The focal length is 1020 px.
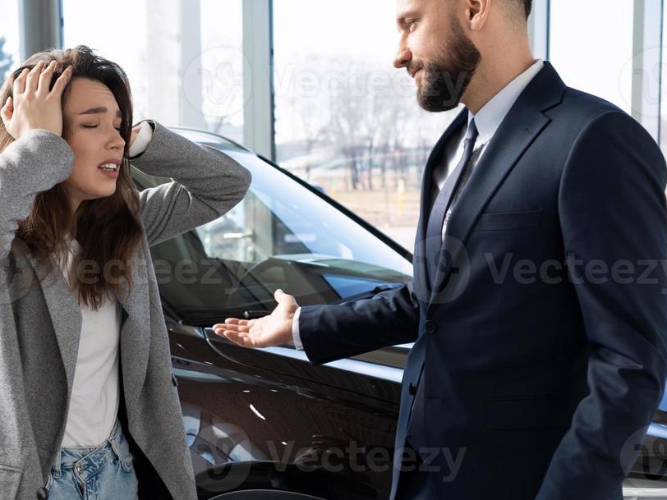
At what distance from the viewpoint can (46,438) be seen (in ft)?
5.31

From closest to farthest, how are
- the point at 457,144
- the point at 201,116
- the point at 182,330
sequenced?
1. the point at 457,144
2. the point at 182,330
3. the point at 201,116

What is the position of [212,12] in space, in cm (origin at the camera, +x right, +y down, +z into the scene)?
(-70, -137, 592)

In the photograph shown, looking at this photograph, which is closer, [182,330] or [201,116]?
[182,330]

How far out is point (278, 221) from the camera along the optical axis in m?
2.86

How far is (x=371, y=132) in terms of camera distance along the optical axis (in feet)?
18.2

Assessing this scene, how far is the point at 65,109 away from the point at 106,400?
49 centimetres

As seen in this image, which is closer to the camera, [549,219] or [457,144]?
[549,219]

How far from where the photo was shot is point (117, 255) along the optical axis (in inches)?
68.0

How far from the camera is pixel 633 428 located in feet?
4.45

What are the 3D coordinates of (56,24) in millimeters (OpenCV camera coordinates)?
(-1786, -1454, 6530)

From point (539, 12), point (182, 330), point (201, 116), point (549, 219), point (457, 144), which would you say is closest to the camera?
point (549, 219)

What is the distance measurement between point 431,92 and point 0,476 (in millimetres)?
902

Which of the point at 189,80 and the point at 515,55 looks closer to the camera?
the point at 515,55

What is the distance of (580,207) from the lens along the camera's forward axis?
1398 millimetres

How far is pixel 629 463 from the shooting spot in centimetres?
145

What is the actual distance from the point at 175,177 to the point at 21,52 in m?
4.98

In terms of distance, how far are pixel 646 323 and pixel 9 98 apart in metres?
1.05

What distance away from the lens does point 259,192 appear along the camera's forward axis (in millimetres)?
2893

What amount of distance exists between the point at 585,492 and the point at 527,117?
55cm

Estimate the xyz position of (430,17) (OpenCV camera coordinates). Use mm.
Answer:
(146, -351, 1569)

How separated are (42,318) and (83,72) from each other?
0.41 metres

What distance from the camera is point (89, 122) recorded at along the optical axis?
1657mm
